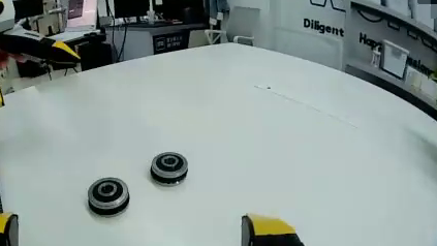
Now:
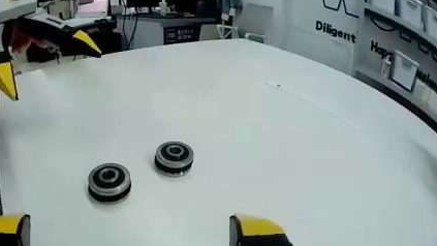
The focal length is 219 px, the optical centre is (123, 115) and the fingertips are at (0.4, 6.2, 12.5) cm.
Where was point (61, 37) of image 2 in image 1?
[39, 49]
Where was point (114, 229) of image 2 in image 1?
[114, 241]
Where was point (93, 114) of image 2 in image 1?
[87, 129]
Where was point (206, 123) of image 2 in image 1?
[198, 131]
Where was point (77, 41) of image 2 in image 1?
[57, 50]
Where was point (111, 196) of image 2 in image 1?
[111, 209]
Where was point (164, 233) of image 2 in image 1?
[164, 241]
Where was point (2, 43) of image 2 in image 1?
out of view
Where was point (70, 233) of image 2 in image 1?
[73, 245]
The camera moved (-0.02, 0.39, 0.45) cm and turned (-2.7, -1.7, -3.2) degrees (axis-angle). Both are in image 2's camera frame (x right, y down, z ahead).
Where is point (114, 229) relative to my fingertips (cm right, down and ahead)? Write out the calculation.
In image 1: (114, 241)
Lens distortion: too large to triangulate
Depth by eye: about 17.3 cm
Right of the camera: about -0.8 cm
Down from the camera: about 10.0 cm
Offset = (right, down, depth) - fingertips = (-0.8, 10.0, 17.3) - (0.4, 6.2, 12.5) = (-1.2, 3.8, 4.8) cm
If I closed now, would that point be between the fingertips? no
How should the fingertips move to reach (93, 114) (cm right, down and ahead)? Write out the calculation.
In image 1: (87, 129)
Lens distortion: small
Without the rotation = (87, 129) rotated by (2.7, 1.7, 3.2) degrees = (93, 117)
Parallax in y = 117 - 114 = 3 px, too small to triangulate
Depth by eye: about 35.8 cm
Right of the camera = (x - centre x) * depth / focal length = (93 - 123) * 35.8 / 219 = -4.9 cm
Down from the camera = (y - centre y) * depth / focal length = (114 - 115) * 35.8 / 219 = -0.2 cm
Offset = (right, down, depth) - fingertips = (-4.9, -0.2, 35.8) - (0.4, 6.2, 12.5) = (-5.3, -6.4, 23.3) cm
If I closed now, would that point be between the fingertips? no
